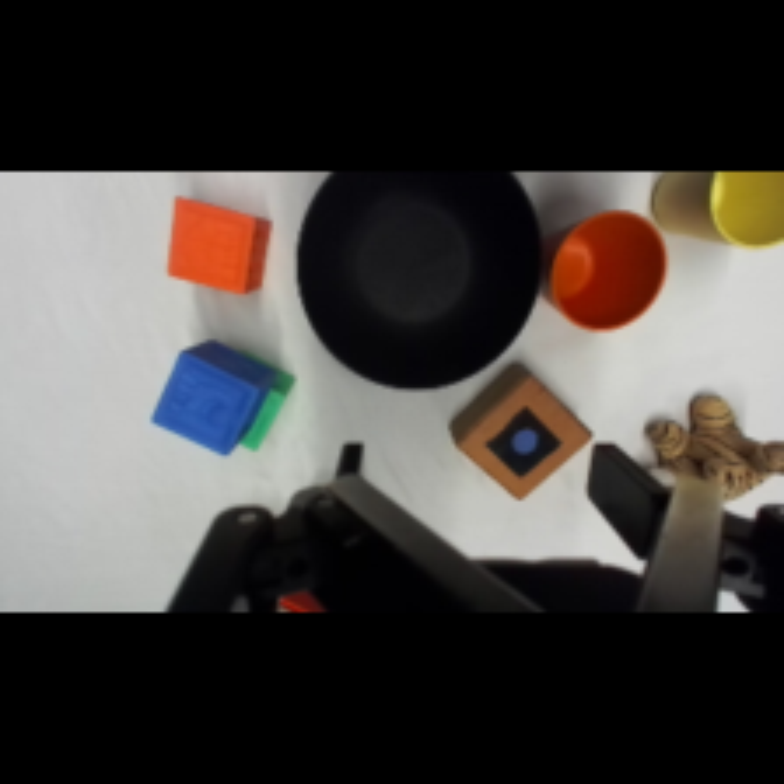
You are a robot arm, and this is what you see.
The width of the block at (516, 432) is 9.2cm.
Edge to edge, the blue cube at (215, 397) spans 5.8cm.
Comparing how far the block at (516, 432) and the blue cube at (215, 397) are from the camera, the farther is the block.
